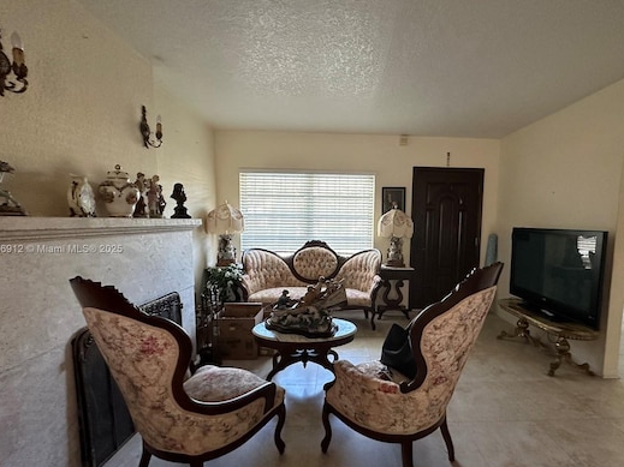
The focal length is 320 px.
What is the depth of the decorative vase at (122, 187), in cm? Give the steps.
Edge pixels: (117, 164), (117, 217)
Actual size ≈ 33.5 cm
Size in pixels = 217 − 164 = 53 px
Distance from the camera = focal length × actual size ÷ size in pixels = 320 × 33.5 ÷ 53 = 202.3 cm
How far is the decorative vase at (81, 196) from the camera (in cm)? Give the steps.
Edge pixels: (81, 176), (81, 217)
Actual size ≈ 21.7 cm
Size in pixels = 217 − 176 = 41 px
Distance from the camera = focal length × actual size ÷ size in pixels = 320 × 21.7 ÷ 41 = 169.4 cm
